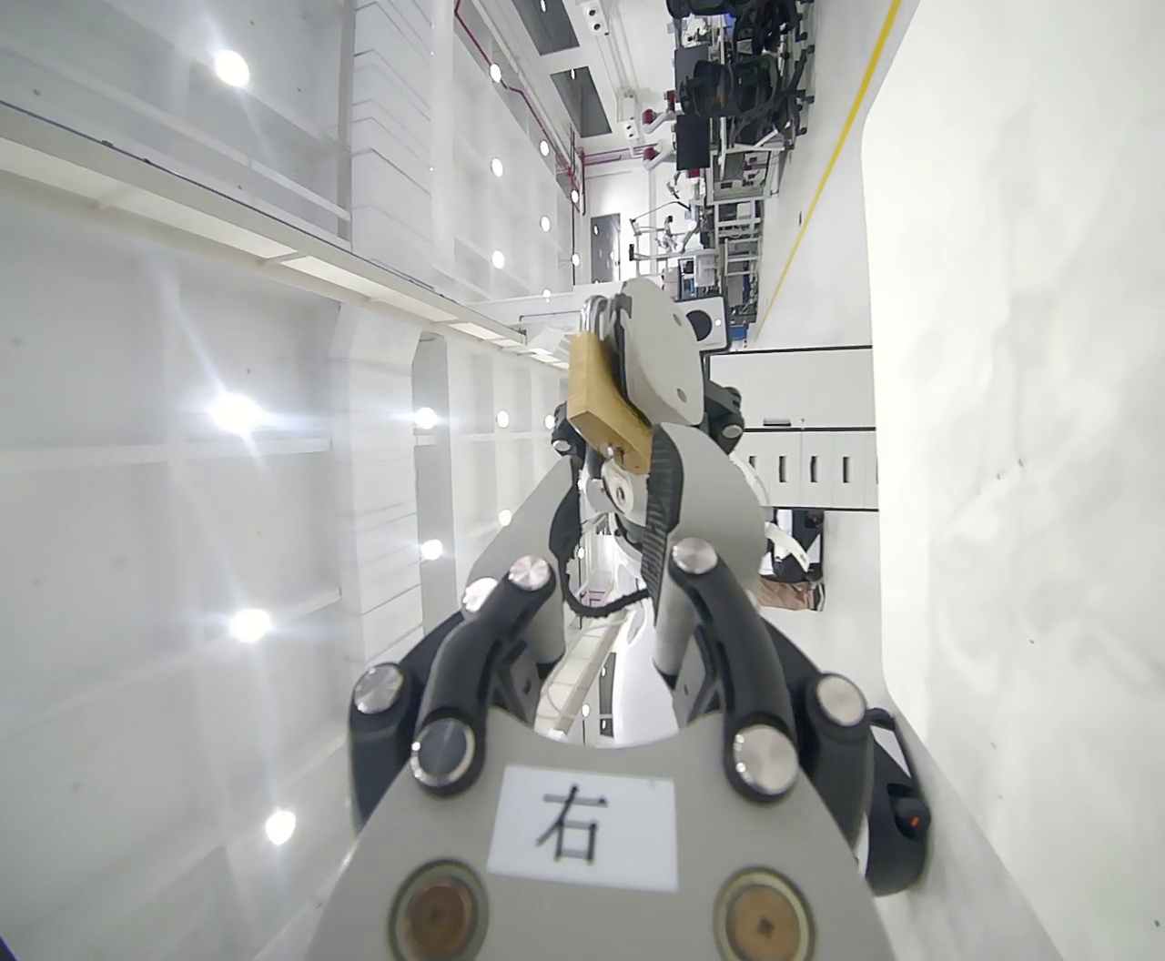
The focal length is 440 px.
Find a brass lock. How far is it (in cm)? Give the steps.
Position in the image: (601, 405)
Edge pixels: (573, 425), (622, 397)
Apparent span = √((622 - 573)² + (425 - 397)²) = 56 px
True span ≈ 2.3 cm
Depth = focal length · true span / apparent span = 440 · 2.3 / 56 = 18.1 cm
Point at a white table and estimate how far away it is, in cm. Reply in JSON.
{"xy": [1021, 409], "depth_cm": 27.6}
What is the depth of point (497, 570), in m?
0.105
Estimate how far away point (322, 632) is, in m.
3.980
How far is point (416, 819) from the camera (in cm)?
6.0
